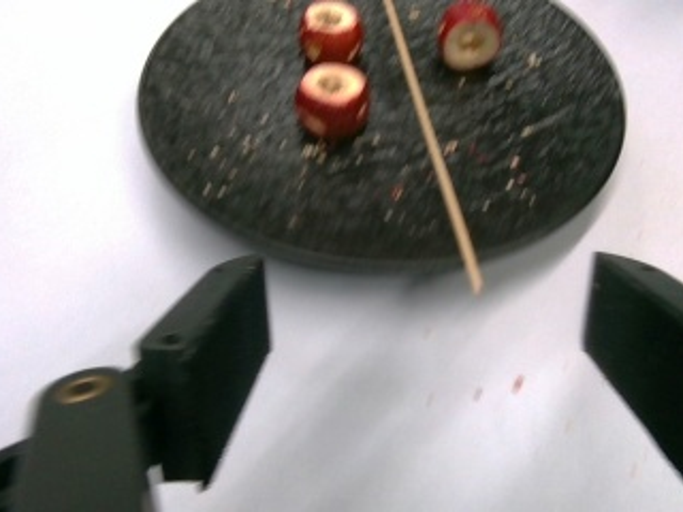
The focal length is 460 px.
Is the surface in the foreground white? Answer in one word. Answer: Yes
Can you tell how far the thin pale wooden skewer at x=434, y=150 is from the camera, in centimeters? Just the number. Answer: 19.3
Find how much deeper the spot at pixel x=423, y=45 is than the spot at pixel x=617, y=82 in this image. Report lengths in centimeters. Just the number. Answer: 3.8
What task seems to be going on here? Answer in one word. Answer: Skewering
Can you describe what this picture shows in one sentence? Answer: A gripper's dark fingers are near a round black slab holding a thin wooden stick and three small red pieces with pale cut faces, on a white surface scattered with crumbs.
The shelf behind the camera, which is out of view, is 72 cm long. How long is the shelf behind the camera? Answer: 72 cm
Tell me the distance from the viewpoint to the round black speckled stone plate at x=246, y=182. Report lengths in centimeters. Just the number. Answer: 17.9
The round black speckled stone plate at x=246, y=182 is how far from the spot at pixel x=445, y=278, in centimeters? Just the number. Answer: 8.3
